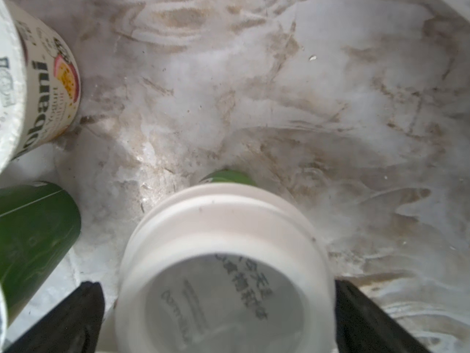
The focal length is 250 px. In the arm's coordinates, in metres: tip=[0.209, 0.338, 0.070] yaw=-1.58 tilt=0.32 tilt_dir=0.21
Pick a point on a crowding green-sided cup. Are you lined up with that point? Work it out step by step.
Crowding green-sided cup: pixel (23, 223)
Spot straight below the gripper: (225, 227)
Error right in the image ~ -0.090 m
Error up in the image ~ 0.018 m
Image right, in the arm's axes = (cos(yaw), sin(yaw)) = (cos(-1.58), sin(-1.58)) = (-0.009, -1.000)
Image up, in the arm's axes = (-sin(yaw), cos(yaw)) = (1.000, -0.009)
Move = error right * image right + error up * image up = -0.090 * (-0.009, -1.000) + 0.018 * (1.000, -0.009) = (0.019, 0.090) m
Target = tip + move = (0.209, 0.338) + (0.019, 0.090) = (0.228, 0.428) m
Length of the move = sqrt(0.019**2 + 0.090**2) = 0.092 m
Lined up (within 0.02 m)? 0.092 >= 0.02, so no
